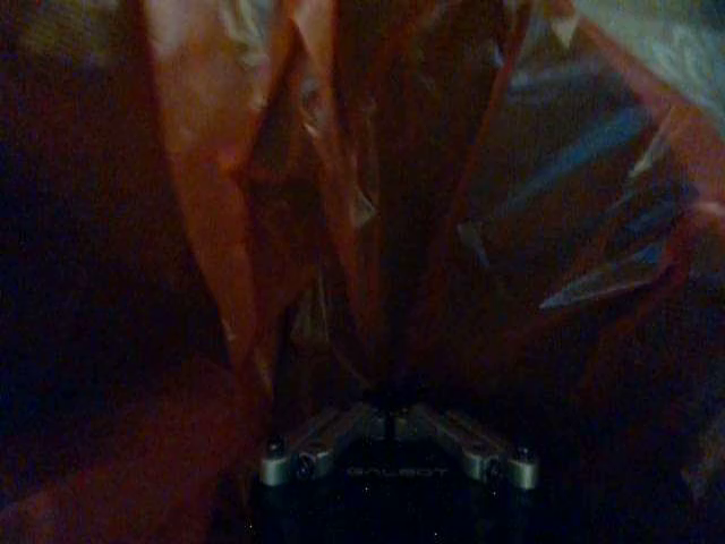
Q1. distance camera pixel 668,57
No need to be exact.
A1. 20 in.

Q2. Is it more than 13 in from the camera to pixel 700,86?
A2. Yes.

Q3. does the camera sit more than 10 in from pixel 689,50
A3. Yes.

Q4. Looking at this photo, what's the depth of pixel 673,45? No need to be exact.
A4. 20 in.

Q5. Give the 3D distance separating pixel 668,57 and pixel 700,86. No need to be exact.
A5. 2 in.

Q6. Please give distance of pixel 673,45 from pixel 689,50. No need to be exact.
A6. 1 in.

